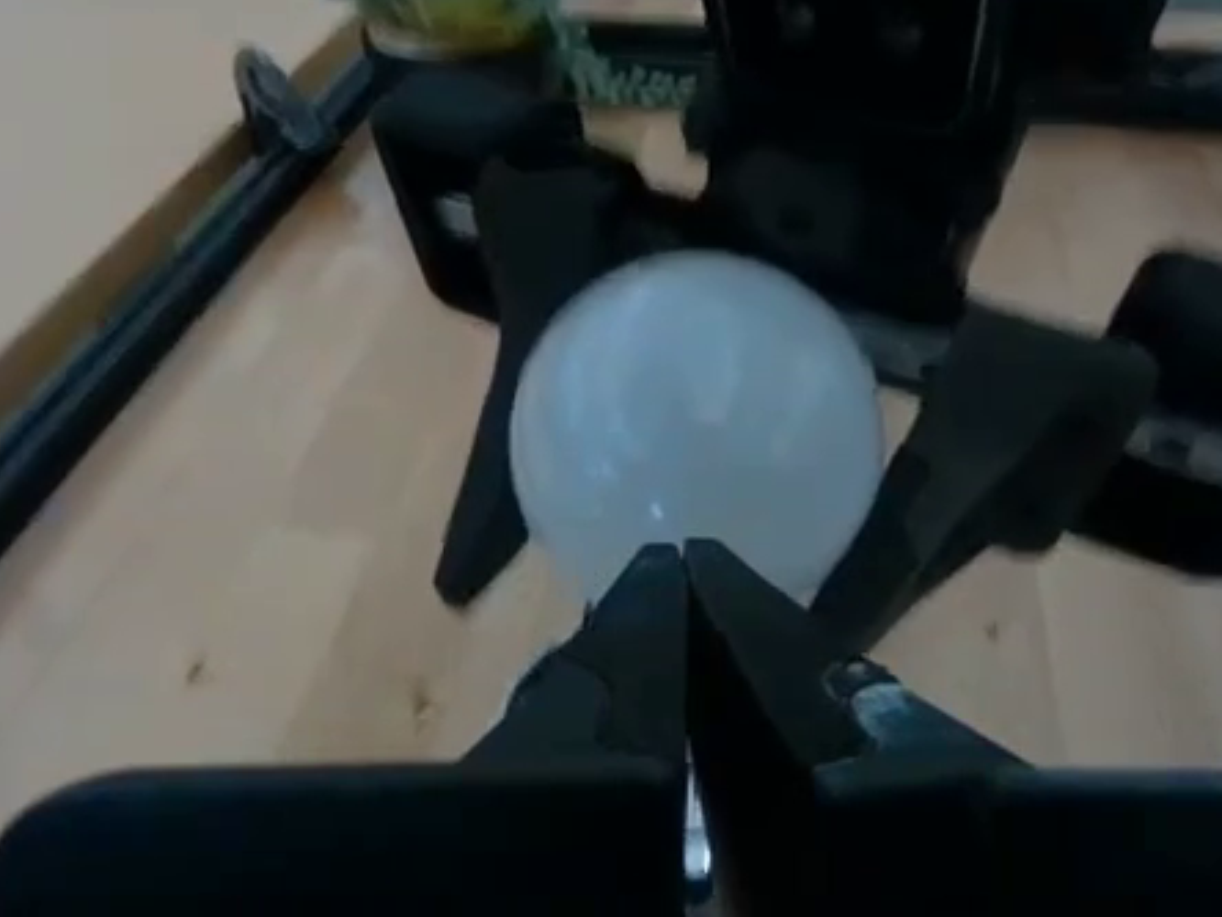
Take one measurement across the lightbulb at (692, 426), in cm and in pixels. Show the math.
True size ≈ 5.6 cm
Endpoints: (513, 425), (882, 429)
Size in pixels = √((882 - 513)² + (429 - 425)²) = 369 px
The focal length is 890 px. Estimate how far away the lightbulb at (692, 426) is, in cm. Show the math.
Distance = focal length × true size / size in pixels = 890 × 5.6 / 369 = 13.5 cm
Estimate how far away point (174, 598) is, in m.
0.287
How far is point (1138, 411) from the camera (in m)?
0.138
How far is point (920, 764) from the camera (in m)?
0.056
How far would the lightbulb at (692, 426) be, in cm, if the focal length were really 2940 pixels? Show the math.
Distance = focal length × true size / size in pixels = 2940 × 5.6 / 369 = 44.6 cm
